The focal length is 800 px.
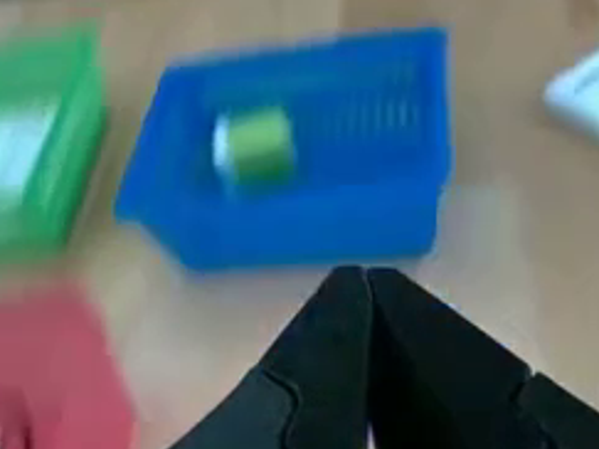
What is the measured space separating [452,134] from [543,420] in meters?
0.373

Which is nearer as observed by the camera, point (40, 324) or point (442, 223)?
point (40, 324)

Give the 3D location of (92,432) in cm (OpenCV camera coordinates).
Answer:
(-8.1, 8.1, 31.3)

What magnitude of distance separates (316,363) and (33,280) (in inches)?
15.23

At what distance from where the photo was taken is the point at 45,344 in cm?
34.4

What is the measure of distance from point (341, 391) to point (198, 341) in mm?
314

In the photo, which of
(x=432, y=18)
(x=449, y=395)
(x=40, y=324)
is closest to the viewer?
(x=449, y=395)

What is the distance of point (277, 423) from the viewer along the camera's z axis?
6.5cm

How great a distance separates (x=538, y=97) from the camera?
43.1cm

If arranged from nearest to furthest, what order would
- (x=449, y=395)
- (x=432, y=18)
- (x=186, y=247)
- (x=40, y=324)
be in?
(x=449, y=395)
(x=40, y=324)
(x=186, y=247)
(x=432, y=18)

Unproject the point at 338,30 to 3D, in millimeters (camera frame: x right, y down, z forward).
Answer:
(26, -128, 520)

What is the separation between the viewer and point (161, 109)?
41.7 cm

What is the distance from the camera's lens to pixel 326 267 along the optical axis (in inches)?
15.25

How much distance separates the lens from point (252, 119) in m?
0.421

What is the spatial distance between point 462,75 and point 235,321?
0.197 metres

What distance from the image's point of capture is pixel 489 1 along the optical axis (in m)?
0.499

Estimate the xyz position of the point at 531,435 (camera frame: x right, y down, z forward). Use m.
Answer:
(0.018, 0.016, 0.064)

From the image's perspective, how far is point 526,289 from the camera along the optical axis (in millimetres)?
353

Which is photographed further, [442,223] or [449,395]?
[442,223]

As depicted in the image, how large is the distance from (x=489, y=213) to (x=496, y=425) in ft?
1.079

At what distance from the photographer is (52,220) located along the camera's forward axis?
43.0cm
